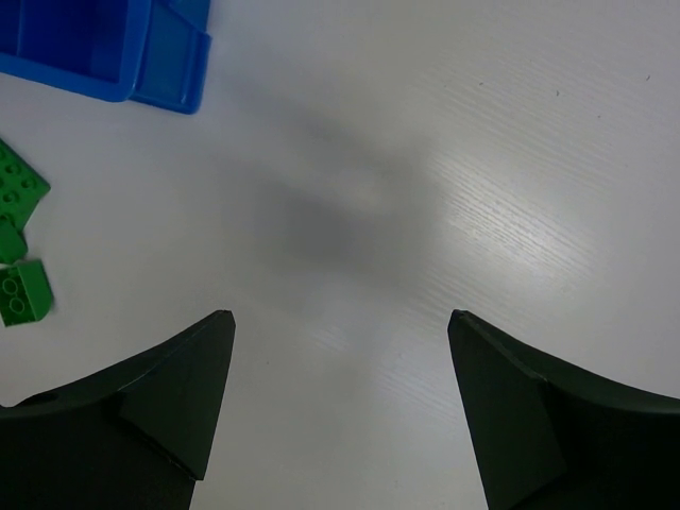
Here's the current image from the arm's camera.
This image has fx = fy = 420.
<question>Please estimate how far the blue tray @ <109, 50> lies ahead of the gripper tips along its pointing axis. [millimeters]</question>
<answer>226 millimeters.</answer>
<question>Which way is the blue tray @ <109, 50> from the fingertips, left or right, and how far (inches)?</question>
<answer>Left by 6 inches.</answer>
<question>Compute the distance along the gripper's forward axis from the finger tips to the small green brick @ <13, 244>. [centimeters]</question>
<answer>15 centimeters.</answer>
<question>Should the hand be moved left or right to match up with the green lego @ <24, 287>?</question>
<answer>Left.</answer>
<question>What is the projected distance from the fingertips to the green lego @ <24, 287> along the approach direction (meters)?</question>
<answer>0.12 meters.</answer>
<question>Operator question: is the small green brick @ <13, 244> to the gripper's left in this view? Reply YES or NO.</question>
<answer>YES.</answer>
